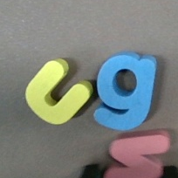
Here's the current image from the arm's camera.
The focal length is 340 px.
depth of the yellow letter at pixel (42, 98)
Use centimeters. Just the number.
15.2
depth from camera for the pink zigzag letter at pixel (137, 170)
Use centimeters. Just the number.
15.3
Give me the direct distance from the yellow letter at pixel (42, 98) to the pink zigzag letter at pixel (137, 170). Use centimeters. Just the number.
5.2
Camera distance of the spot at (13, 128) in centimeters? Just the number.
16.8
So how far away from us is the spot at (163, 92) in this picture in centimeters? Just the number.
14.7
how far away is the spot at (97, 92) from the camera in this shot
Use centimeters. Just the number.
15.4
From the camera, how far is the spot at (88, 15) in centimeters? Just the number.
14.7
